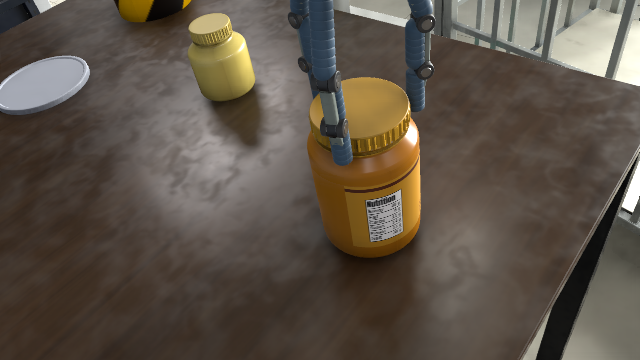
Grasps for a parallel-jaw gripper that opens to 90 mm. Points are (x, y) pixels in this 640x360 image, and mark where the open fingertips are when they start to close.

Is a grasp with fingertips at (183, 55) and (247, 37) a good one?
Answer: Yes

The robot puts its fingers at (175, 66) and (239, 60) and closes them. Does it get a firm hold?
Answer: No

